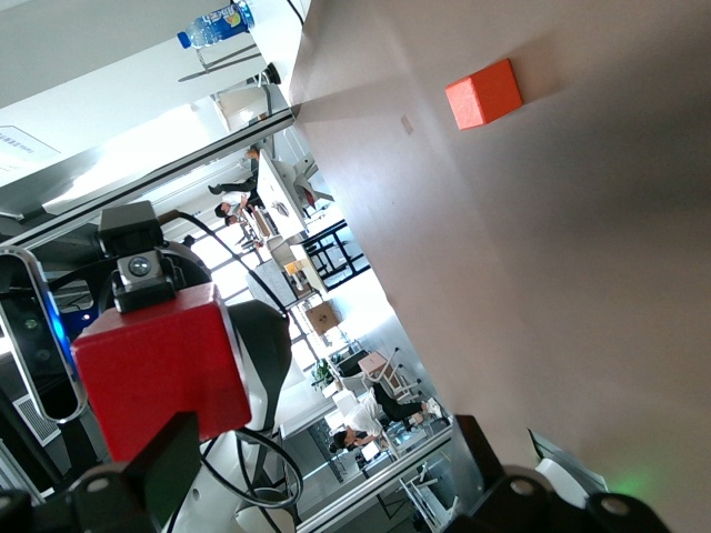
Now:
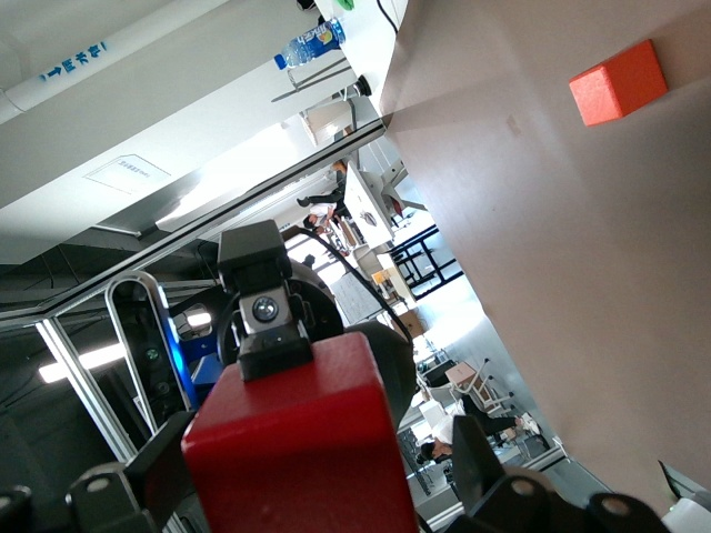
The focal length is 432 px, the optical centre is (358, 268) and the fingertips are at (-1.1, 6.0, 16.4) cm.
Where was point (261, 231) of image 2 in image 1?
[138, 208]
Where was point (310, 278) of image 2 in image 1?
[188, 255]
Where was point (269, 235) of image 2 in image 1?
[144, 211]
